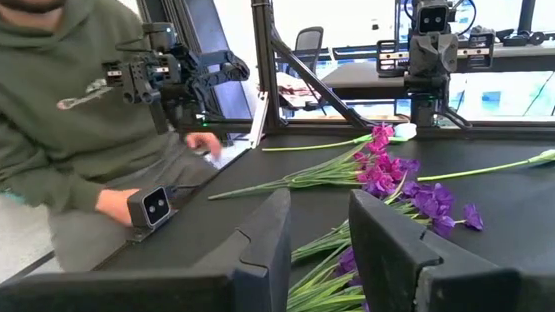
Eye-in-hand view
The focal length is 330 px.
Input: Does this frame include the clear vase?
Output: No
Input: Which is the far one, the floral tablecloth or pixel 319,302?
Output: I don't see the floral tablecloth anywhere in the frame.
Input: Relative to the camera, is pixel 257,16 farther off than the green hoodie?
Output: Yes
